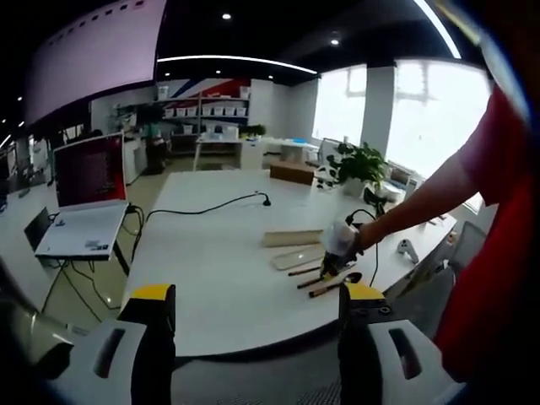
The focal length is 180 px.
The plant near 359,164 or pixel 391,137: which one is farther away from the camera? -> pixel 391,137
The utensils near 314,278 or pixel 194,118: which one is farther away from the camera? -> pixel 194,118
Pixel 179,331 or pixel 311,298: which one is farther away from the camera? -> pixel 311,298
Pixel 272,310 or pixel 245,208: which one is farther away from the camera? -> pixel 245,208
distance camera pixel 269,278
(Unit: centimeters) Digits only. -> 45.4
